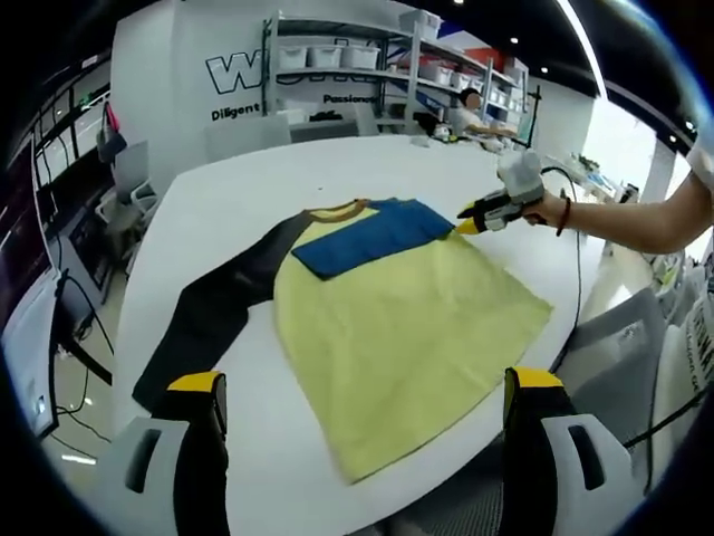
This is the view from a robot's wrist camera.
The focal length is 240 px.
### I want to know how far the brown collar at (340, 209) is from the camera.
47.8 cm

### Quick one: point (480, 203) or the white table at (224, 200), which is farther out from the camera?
the white table at (224, 200)

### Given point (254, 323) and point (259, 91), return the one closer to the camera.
point (254, 323)

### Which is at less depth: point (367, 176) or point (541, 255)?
point (541, 255)

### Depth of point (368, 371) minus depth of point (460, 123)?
-178.4 cm

